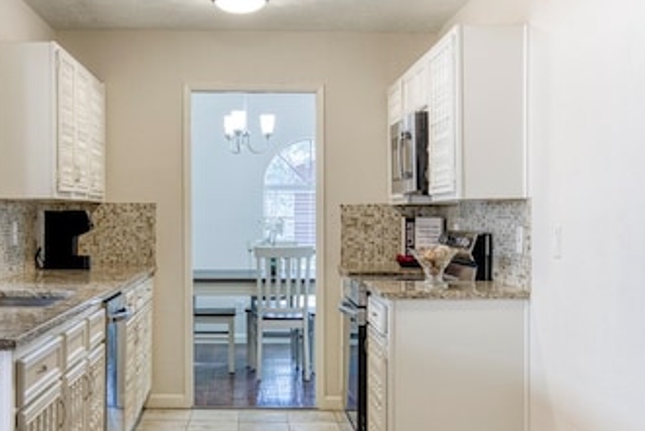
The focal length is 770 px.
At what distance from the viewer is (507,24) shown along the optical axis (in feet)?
12.2

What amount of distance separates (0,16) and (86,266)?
1.56 meters

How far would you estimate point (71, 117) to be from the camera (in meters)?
3.96

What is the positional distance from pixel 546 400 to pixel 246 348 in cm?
375

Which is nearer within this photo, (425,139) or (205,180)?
(425,139)

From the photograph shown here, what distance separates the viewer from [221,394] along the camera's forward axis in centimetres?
529

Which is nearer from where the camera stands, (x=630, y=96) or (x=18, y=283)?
(x=630, y=96)

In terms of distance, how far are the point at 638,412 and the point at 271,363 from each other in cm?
419

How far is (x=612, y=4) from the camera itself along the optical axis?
8.82ft

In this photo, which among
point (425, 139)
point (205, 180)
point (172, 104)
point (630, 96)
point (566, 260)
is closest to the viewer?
point (630, 96)

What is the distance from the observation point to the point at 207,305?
7.35 metres

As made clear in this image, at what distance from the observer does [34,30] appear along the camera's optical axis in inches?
173

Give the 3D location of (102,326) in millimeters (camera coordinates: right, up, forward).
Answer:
(-943, -476, 3198)

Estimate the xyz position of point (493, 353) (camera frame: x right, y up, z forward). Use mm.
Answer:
(729, -598, 3401)

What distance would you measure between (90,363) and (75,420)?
12.7 inches

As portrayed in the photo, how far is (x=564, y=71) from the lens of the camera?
310 cm

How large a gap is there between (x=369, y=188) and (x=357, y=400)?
1.56 m

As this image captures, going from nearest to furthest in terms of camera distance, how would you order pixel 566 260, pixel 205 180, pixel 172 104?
pixel 566 260
pixel 172 104
pixel 205 180

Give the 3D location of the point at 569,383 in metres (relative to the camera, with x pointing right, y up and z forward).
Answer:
(0.92, -0.63, 3.01)

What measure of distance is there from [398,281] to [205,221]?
4.12 m

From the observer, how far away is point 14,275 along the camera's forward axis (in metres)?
4.04

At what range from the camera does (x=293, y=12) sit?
4597mm

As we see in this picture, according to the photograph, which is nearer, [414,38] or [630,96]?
[630,96]
